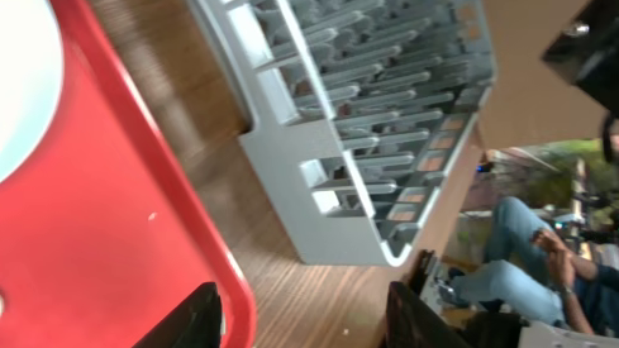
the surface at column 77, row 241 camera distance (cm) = 26
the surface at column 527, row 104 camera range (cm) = 76
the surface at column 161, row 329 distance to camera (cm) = 7
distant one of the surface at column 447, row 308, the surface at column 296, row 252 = surface at column 447, row 308
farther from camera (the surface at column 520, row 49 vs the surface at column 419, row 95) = surface at column 520, row 49
